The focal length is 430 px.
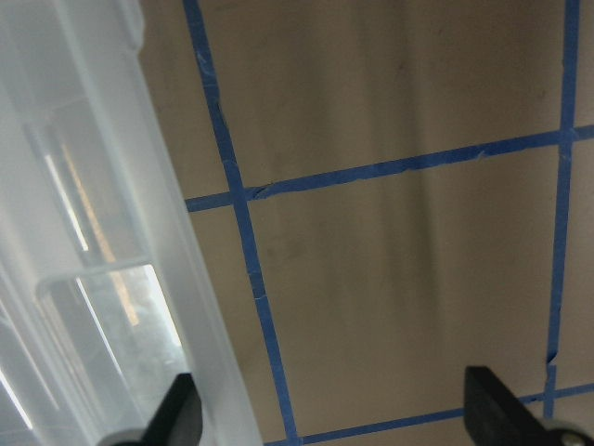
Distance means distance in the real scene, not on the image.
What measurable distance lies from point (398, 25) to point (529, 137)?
123 millimetres

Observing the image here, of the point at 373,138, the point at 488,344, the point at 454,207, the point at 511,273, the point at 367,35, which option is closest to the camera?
the point at 367,35

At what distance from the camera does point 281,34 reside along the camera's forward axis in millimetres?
269

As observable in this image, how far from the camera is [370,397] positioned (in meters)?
0.38

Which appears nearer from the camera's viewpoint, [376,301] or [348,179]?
[348,179]

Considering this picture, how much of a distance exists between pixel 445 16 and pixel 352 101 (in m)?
0.08

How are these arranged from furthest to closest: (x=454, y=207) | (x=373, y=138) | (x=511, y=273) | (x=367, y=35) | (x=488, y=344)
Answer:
(x=488, y=344) > (x=511, y=273) > (x=454, y=207) > (x=373, y=138) > (x=367, y=35)

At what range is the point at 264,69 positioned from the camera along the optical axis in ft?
0.91

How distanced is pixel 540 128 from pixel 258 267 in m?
0.22

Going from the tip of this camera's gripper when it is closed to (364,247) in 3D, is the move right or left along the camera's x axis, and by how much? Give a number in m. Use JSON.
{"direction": "right", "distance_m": 0.038}

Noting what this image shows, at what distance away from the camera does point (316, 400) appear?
0.38 m

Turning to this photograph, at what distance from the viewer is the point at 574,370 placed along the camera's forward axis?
383mm

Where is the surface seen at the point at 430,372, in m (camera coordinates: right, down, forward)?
(0.113, 0.129, 0.373)

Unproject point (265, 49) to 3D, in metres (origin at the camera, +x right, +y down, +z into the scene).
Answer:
(-0.021, -0.109, 0.272)

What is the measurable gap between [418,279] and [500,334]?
9.4 cm

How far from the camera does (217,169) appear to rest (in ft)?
0.98

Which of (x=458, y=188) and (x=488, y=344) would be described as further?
(x=488, y=344)

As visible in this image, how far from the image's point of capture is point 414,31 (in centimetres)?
27.3

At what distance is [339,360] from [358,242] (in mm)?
107

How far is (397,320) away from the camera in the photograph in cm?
35.2

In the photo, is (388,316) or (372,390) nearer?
(388,316)

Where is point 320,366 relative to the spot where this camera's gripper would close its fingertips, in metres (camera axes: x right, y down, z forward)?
(0.007, 0.063, 0.203)

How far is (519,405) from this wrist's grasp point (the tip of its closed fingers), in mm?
65

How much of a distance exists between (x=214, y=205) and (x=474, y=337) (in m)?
0.24

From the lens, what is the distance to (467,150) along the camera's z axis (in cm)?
30.4

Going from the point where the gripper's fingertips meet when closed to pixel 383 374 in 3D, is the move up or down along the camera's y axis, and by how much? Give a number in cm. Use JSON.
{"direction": "down", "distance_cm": 7.3}

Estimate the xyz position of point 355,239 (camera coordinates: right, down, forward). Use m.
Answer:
(0.042, 0.012, 0.323)
